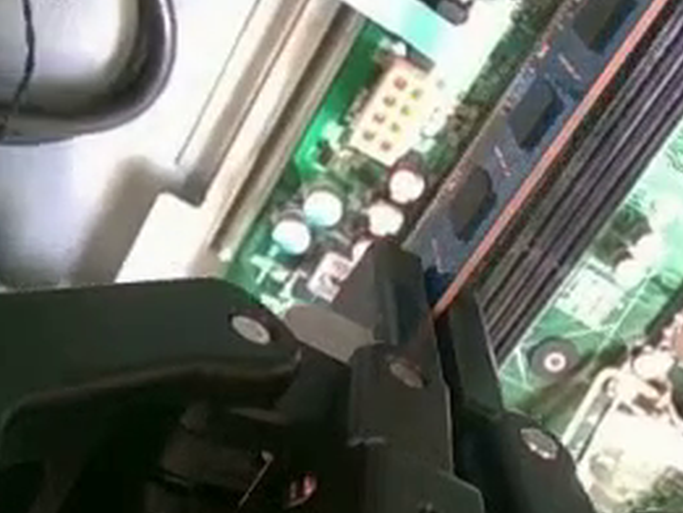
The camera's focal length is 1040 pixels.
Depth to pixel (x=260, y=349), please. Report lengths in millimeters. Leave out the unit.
109
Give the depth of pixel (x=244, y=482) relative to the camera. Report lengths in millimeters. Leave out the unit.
109
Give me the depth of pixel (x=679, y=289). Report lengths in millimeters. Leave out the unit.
241
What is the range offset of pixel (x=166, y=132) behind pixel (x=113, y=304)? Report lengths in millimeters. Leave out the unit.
141
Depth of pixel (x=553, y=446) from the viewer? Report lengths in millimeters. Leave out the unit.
123
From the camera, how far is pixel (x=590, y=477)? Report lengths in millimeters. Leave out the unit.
264
